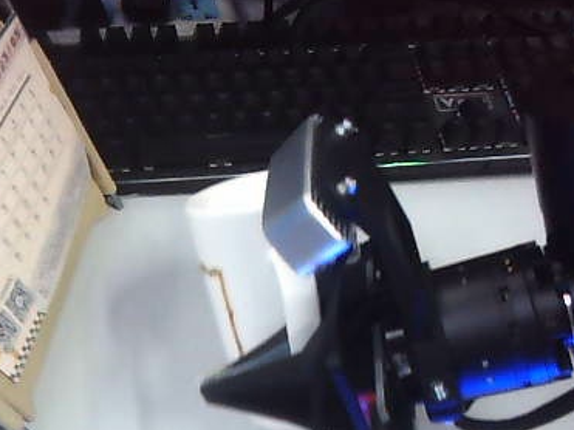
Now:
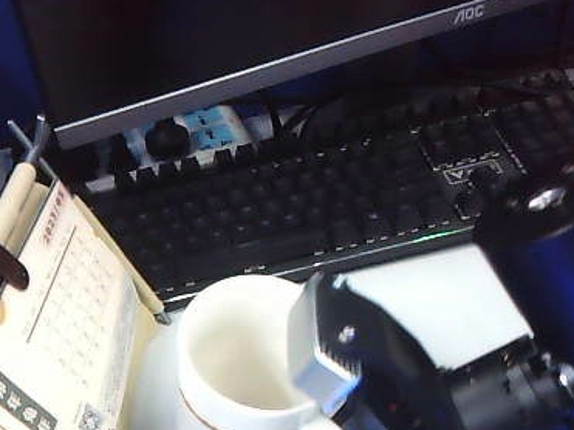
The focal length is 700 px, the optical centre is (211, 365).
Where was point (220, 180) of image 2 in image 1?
[198, 57]
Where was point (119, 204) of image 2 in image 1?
[82, 64]
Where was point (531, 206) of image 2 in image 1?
moved
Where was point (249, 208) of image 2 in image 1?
[226, 95]
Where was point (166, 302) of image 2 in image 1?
[119, 183]
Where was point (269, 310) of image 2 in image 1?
[236, 209]
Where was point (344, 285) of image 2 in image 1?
moved
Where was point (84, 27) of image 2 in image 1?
out of view
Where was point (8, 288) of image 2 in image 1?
out of view
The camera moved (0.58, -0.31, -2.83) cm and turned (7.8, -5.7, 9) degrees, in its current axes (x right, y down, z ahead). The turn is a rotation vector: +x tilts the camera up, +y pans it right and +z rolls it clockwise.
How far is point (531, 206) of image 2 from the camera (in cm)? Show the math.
Same point in image 1: it moved, so can't triangulate
Estimated depth ≈ 27.6 cm
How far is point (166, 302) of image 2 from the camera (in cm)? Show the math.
Same point in image 1: (119, 183)
Lens distortion: small
Corrected for the turn = (119, 183) rotated by (-7.8, 5.7, -9) degrees = (171, 293)
Parallax in y = 293 − 302 = -9 px, too small to triangulate
Estimated depth ≈ 53.2 cm
